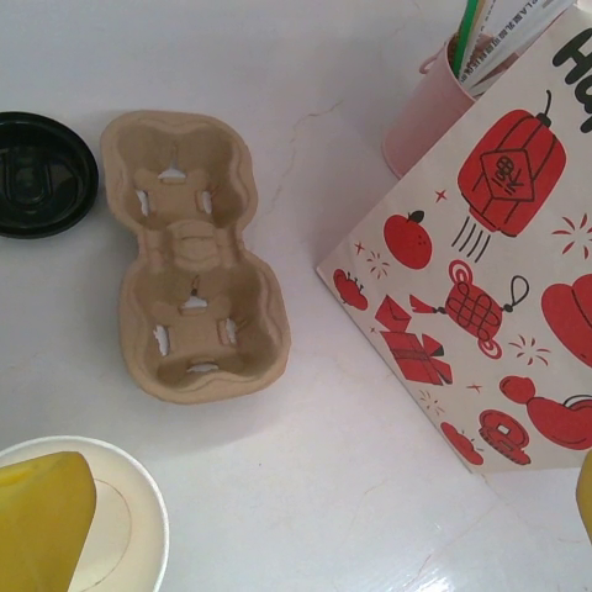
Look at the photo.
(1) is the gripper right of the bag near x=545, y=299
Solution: nope
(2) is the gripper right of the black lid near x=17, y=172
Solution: yep
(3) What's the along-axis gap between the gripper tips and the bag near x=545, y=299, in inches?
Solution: 6.1 in
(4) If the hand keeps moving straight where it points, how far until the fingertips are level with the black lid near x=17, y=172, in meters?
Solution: 0.267 m
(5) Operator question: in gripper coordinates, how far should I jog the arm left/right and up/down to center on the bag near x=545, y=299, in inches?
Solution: right by 4.3 in; down by 1.5 in
